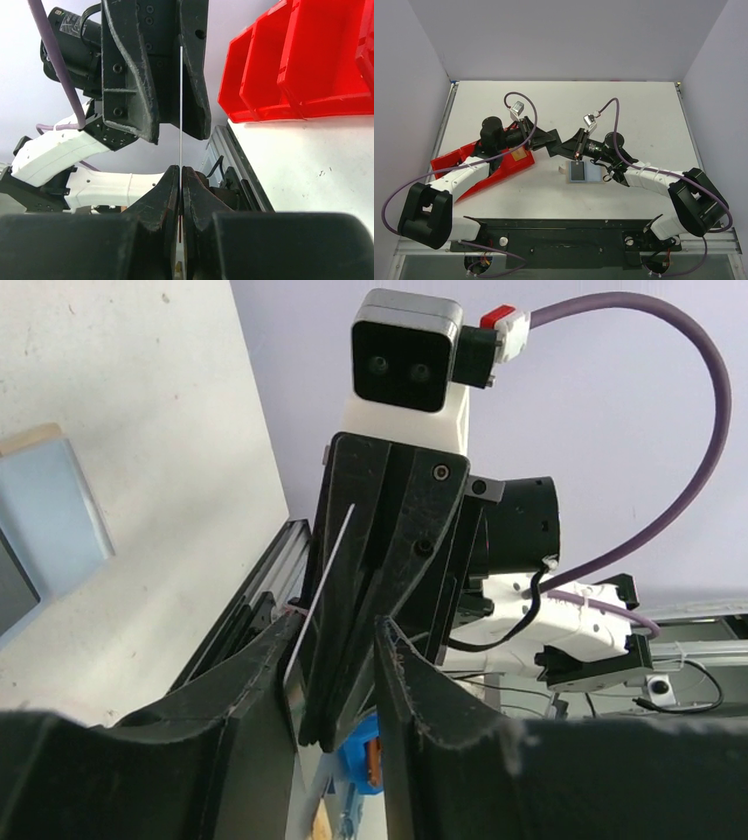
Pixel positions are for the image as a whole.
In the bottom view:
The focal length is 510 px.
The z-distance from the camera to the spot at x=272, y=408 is 756 mm.
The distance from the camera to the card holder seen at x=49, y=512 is 333 mm.
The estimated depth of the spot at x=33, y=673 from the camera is 312 mm.
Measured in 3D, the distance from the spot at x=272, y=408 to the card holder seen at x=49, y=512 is 471 mm.
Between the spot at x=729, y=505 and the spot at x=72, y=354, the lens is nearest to the spot at x=72, y=354.
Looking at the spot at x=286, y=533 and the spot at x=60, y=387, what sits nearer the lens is the spot at x=60, y=387.
